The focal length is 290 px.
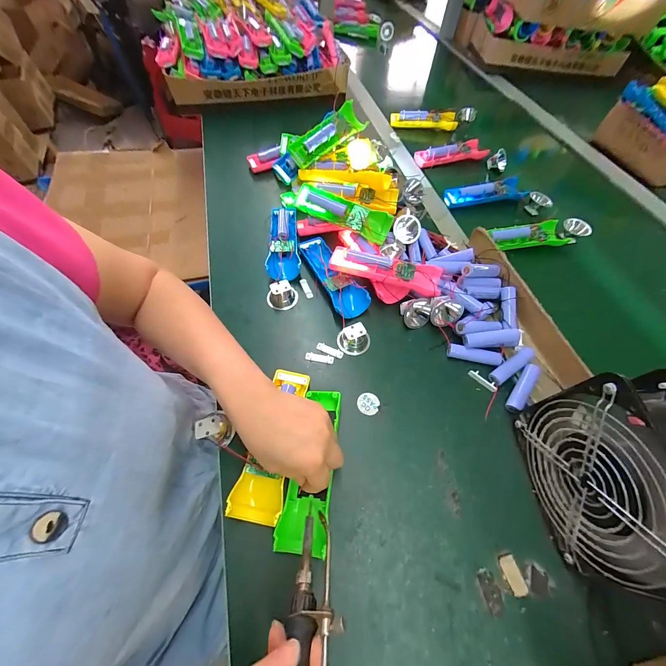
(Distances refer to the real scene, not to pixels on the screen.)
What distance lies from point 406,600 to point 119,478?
264 mm

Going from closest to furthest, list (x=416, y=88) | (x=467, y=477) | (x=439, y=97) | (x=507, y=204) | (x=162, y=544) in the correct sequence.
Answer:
(x=162, y=544), (x=467, y=477), (x=507, y=204), (x=439, y=97), (x=416, y=88)

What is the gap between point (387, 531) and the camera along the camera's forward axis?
291 mm

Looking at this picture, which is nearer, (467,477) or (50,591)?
(50,591)

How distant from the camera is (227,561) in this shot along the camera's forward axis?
0.28 m

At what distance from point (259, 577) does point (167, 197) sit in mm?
945

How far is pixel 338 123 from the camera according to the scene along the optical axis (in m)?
0.52

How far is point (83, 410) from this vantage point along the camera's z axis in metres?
0.18

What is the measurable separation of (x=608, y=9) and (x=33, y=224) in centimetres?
123.3

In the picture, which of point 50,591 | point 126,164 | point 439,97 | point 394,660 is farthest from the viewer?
point 439,97

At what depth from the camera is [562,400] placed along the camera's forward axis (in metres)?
0.27

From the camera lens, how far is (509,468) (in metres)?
0.32

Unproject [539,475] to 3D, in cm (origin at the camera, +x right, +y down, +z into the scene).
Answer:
(21.2, 14.6, 30.1)

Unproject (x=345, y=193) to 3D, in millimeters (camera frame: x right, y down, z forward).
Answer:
(22, -233, 491)

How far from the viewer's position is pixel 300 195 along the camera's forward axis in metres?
0.48

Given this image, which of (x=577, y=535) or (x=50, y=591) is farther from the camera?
(x=577, y=535)

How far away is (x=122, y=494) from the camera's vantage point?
7.47 inches

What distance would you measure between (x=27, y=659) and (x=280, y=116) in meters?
0.89

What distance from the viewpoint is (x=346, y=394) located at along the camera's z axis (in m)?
0.36

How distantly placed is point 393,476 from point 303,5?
51.87 inches

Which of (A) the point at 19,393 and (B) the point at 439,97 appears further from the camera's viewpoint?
(B) the point at 439,97

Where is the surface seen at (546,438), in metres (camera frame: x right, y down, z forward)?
(0.210, 0.103, 0.289)

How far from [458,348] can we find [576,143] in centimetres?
64.3
